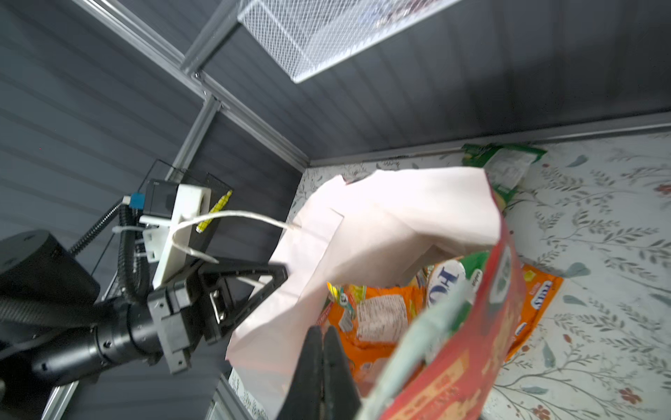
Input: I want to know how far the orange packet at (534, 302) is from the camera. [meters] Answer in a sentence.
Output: The camera sees the orange packet at (534, 302) at a depth of 0.338 meters.
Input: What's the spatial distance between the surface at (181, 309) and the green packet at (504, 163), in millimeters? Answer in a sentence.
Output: A string stretched from the surface at (181, 309) to the green packet at (504, 163) would measure 494 millimeters.
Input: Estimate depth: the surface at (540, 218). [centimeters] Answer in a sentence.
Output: The z-distance from the camera to the surface at (540, 218) is 38.6 centimeters.
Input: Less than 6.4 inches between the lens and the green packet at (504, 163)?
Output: no
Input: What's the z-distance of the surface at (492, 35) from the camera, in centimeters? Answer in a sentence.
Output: Seen from the camera, the surface at (492, 35) lies at a depth of 33.0 centimeters.
